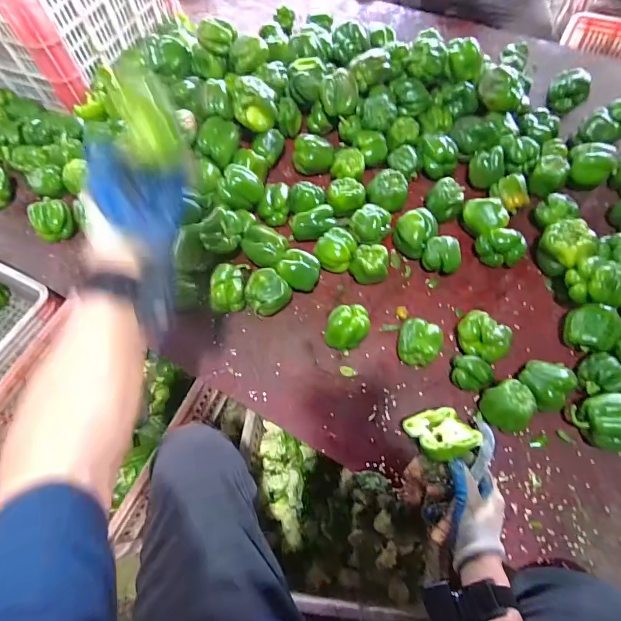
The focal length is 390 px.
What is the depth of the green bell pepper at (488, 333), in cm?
66.6
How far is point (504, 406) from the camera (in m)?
0.58
